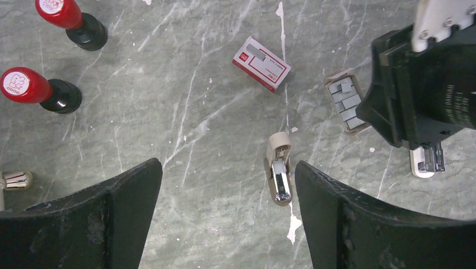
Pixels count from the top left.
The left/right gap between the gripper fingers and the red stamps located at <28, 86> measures 198 mm left.
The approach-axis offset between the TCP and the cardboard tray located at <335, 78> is 191 mm.
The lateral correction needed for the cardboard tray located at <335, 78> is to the right.
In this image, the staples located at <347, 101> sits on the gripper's right.
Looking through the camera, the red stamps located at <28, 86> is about 234 mm away.
